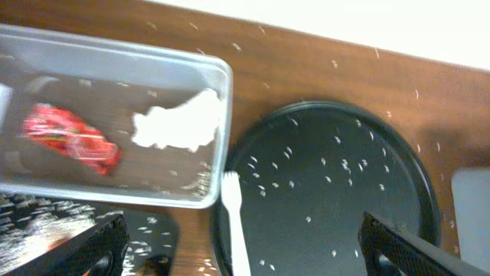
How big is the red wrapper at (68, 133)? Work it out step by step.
Physical size ≈ 14.1 cm
Edges: (30, 115), (119, 159)
Size in pixels = sqrt((119 - 30)^2 + (159 - 115)^2) = 99 px
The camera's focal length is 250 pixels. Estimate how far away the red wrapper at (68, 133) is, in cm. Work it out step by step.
Distance from the camera = focal length * physical size / size in pixels = 250 * 14.1 / 99 = 35.6 cm
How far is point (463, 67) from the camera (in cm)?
49.4
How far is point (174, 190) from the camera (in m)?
0.370
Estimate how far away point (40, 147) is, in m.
0.358
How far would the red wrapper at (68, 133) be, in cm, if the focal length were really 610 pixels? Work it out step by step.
Distance from the camera = focal length * physical size / size in pixels = 610 * 14.1 / 99 = 86.9 cm
